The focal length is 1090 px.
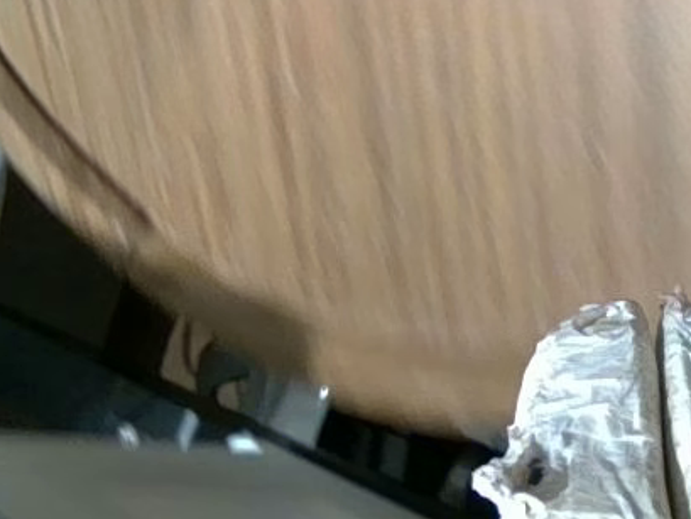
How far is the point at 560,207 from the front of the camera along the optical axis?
238 millimetres

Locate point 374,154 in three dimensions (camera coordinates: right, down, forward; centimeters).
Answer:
(0.8, -2.4, 26.9)

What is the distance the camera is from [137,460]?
0.432 meters

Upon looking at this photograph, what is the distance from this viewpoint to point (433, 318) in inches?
10.50

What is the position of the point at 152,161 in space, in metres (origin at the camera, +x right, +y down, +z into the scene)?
(-0.050, -0.025, 0.318)

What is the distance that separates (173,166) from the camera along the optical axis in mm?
312

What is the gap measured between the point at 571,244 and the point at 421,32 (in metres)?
0.058

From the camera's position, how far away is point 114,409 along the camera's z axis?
59.1 centimetres

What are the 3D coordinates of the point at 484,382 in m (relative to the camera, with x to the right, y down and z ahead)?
(0.033, 0.029, 0.258)

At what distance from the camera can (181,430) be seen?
22.54 inches

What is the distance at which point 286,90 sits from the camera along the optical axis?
0.282 meters

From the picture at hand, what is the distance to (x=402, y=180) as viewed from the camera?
0.869 ft

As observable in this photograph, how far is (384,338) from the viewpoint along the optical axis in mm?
277
